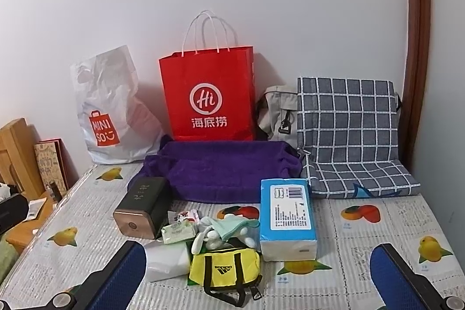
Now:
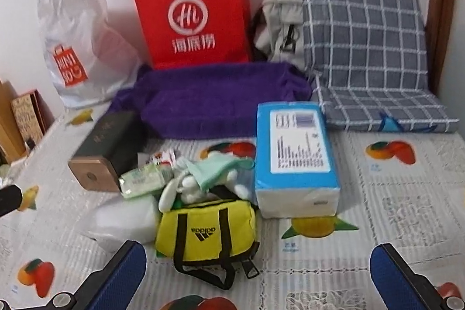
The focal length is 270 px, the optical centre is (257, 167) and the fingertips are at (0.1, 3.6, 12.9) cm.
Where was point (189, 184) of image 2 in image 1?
[212, 236]
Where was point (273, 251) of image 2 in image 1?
[271, 282]
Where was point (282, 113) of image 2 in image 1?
[279, 187]
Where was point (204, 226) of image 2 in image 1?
[223, 264]
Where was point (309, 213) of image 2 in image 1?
[296, 258]
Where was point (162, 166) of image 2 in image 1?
[192, 222]
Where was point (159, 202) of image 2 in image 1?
[191, 247]
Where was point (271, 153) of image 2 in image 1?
[271, 216]
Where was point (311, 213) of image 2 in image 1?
[298, 258]
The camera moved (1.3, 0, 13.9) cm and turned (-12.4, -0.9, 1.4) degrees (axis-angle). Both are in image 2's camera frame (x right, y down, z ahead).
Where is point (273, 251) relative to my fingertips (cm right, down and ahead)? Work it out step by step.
Same point in image 1: (271, 282)
Lens distortion: too large to triangulate
Depth ~ 27.8 cm
Right of the camera ~ 1.6 cm
Down from the camera ~ 8.9 cm
From the fingertips = (right, down, depth) - fingertips = (1.6, 8.9, 27.8) - (0.1, 3.6, 12.9) = (1.5, 5.3, 14.9) cm
Is that point where the fingertips would close? no
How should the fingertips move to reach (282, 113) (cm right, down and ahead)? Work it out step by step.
Same point in image 1: (279, 187)
Lens distortion: small
Without the rotation = (279, 187) rotated by (12.4, 0.9, -1.4) degrees = (283, 128)
Disparity in y = 128 - 113 = 15 px
Pixels from centre = 128 - 167 = -39 px
Depth = (focal length * move down - pixels from centre * move ahead) / disparity = (270 * 0 - (-39) * 13.9) / 15 = (0 - (-542.1)) / 15 = 542.1 / 15 = 36.1 cm
Right of the camera ~ 3.4 cm
Down from the camera ~ -7.4 cm
From the fingertips = (right, down, depth) - fingertips = (3.4, -7.4, 36.1) - (0.1, 3.6, 12.9) = (3.3, -11.0, 23.2) cm
Is that point where the fingertips would close? no
